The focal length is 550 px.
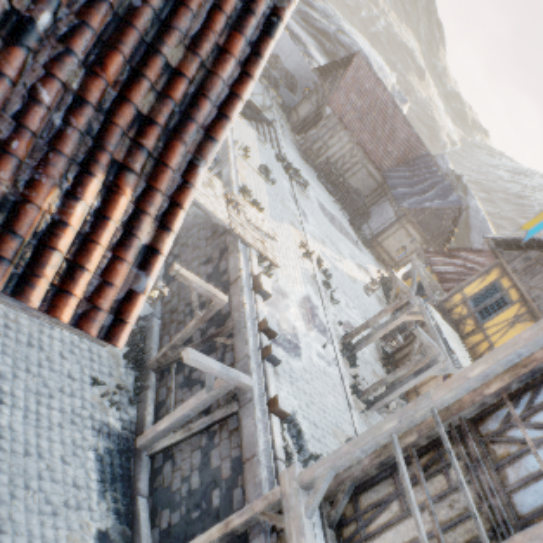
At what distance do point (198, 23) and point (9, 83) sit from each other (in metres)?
1.41

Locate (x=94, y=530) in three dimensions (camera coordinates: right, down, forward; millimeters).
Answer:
(-3348, 5008, 10820)

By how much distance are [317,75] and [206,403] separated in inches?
1165

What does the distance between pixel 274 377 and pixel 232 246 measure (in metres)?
5.30

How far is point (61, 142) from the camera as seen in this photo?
3954 mm

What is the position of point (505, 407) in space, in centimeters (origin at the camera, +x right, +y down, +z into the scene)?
(382, 220, 832)

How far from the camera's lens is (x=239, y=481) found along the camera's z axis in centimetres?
1091

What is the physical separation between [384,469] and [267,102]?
2891 centimetres

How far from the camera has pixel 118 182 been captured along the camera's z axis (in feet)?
13.8

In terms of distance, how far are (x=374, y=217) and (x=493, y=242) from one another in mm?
13653

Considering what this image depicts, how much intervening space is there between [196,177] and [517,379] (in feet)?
20.2

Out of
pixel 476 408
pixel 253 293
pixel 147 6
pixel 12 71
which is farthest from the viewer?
pixel 253 293

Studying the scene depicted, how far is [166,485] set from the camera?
39.4ft

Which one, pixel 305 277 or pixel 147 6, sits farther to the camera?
pixel 305 277

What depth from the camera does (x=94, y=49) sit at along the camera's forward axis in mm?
4078

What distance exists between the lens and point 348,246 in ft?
95.4

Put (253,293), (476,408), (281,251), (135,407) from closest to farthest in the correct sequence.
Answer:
1. (476,408)
2. (135,407)
3. (253,293)
4. (281,251)

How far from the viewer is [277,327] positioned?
14.5 m

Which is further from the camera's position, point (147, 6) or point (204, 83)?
point (204, 83)

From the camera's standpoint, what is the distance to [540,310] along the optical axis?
58.7 ft

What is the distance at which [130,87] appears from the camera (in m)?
4.22

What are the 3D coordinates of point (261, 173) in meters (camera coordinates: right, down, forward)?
(-0.19, -3.87, 24.16)

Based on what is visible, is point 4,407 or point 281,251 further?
point 281,251
